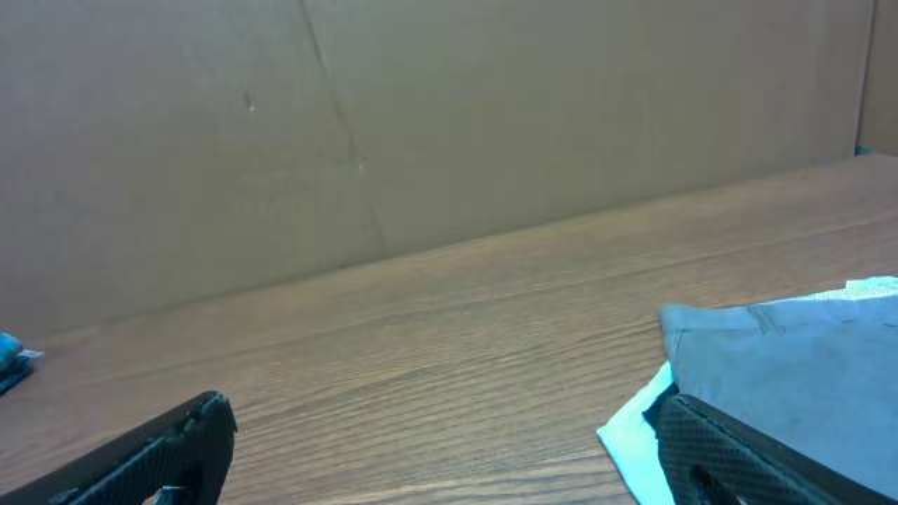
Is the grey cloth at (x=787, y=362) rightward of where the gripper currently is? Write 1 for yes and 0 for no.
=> 1
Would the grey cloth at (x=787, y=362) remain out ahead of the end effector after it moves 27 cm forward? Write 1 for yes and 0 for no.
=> 0
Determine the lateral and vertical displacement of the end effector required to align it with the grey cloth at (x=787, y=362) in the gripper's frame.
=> right by 23.6 cm / down by 12.9 cm
